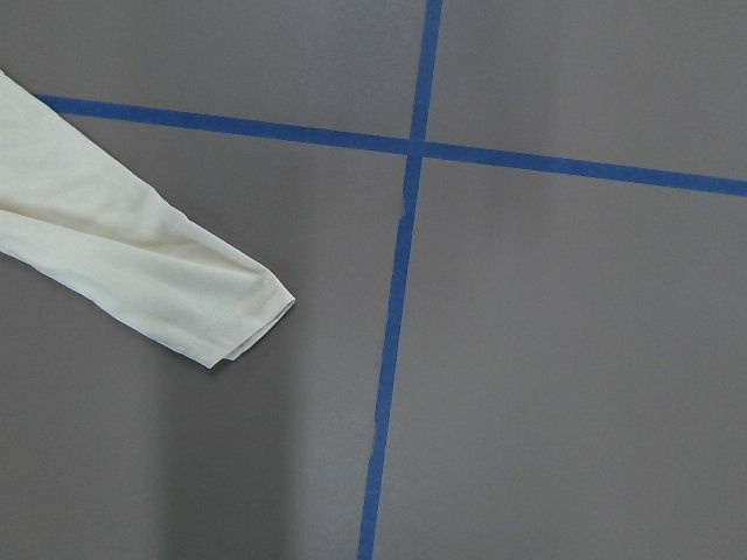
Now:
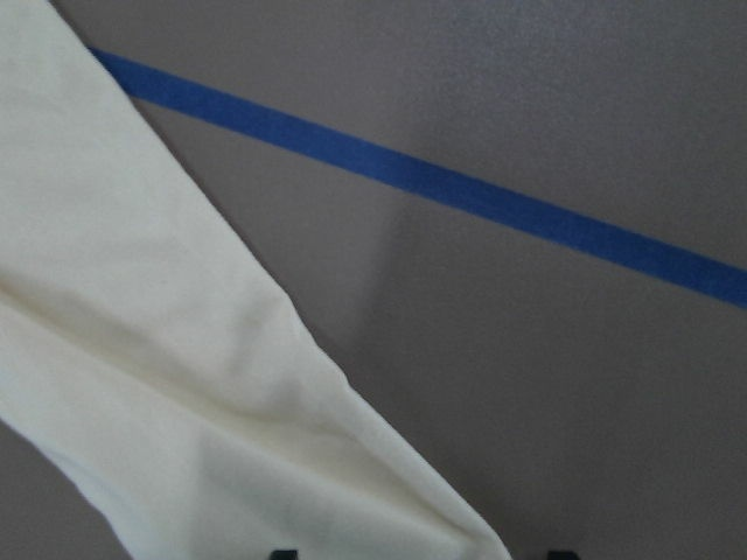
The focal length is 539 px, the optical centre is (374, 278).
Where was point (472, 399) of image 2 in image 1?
[244, 214]
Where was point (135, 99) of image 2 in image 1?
[62, 114]
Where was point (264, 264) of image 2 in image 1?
[138, 175]
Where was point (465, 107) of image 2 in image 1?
[211, 86]
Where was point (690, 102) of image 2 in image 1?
[306, 63]
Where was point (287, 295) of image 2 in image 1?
[152, 187]
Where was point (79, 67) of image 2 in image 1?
[31, 104]
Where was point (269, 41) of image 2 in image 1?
[116, 74]
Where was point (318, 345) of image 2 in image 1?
[171, 206]
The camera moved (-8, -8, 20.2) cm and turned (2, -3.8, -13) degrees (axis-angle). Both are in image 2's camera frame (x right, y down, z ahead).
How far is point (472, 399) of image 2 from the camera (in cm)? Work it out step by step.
Same point in image 1: (244, 214)
Lens distortion: small
Corrected for the turn = (244, 214) rotated by (-2, 3.8, 13) degrees = (297, 210)
Parallax in y = 210 - 399 = -189 px
Pixels from centre = 210 - 278 = -68 px
Depth = (focal length * move down - pixels from centre * move ahead) / parallax = (539 * (-8) - (-68) * 20.2) / (-189) = (-4312 - (-1373.6)) / (-189) = -2938.4 / (-189) = 15.5 cm
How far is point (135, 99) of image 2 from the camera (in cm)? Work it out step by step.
Same point in image 1: (62, 114)
Lens distortion: small
Corrected for the turn = (62, 114) rotated by (-2, 3.8, 13) degrees = (151, 80)
Parallax in y = 80 - 99 = -19 px
Pixels from centre = 80 - 278 = -198 px
Depth = (focal length * move down - pixels from centre * move ahead) / parallax = (539 * (-8) - (-198) * 20.2) / (-19) = (-4312 - (-3999.6)) / (-19) = -312.4 / (-19) = 16.4 cm
